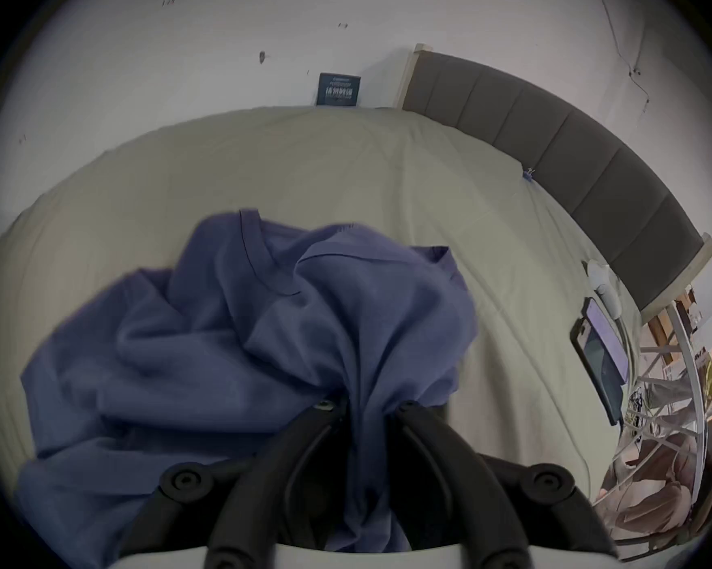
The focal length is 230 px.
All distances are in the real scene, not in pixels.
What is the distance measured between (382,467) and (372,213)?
0.225 meters

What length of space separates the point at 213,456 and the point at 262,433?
0.116 feet

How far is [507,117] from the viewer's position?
0.456 metres

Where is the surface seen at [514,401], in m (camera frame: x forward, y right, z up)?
(0.142, 0.128, -0.096)

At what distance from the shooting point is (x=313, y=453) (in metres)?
0.060

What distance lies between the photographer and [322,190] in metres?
0.254

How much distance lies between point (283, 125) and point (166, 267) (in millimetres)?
424

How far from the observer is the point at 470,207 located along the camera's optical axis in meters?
0.302

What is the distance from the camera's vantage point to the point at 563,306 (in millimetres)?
228

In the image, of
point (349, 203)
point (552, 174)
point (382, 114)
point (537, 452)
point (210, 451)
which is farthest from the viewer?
point (382, 114)

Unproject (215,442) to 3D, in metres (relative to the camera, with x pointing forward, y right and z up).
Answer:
(0.096, -0.082, -0.090)

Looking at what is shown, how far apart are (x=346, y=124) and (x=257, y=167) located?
313 millimetres

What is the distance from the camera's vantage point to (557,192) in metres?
0.419

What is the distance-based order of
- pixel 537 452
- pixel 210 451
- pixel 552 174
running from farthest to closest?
pixel 552 174
pixel 537 452
pixel 210 451

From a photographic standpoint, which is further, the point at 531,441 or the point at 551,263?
the point at 551,263

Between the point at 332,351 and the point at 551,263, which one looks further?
the point at 551,263

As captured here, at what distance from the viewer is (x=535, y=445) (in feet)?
0.390

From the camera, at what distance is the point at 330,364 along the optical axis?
0.358ft

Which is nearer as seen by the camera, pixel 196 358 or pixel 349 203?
pixel 196 358

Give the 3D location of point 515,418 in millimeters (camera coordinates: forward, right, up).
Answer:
(133, 126, -106)

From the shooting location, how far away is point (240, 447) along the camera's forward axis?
0.322 ft

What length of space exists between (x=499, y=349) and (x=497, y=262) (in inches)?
4.68

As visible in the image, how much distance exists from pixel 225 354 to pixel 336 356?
71 mm
